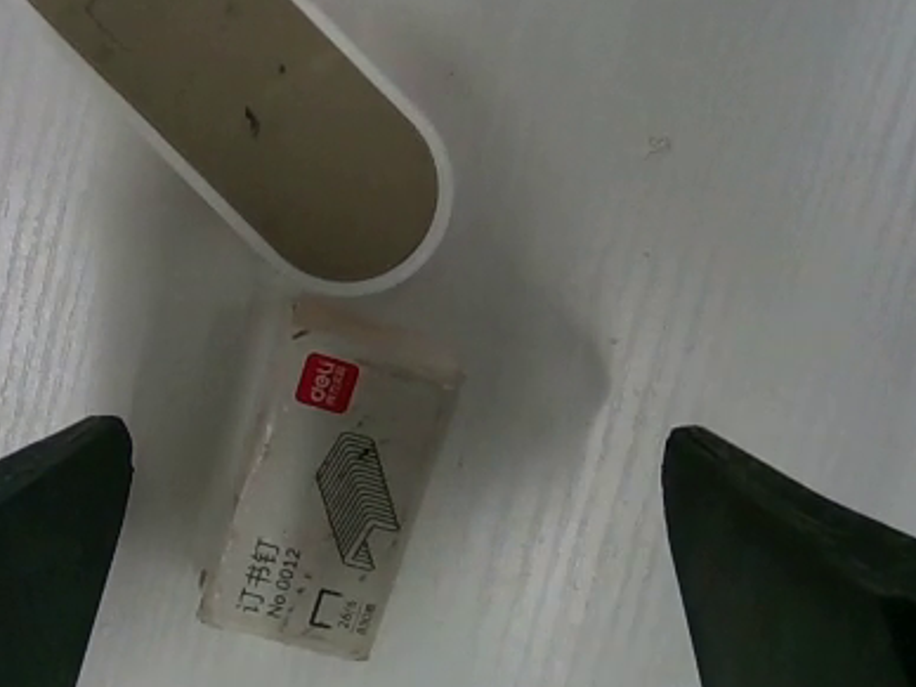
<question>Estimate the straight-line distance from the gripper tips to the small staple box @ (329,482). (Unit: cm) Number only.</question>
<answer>1.2</answer>
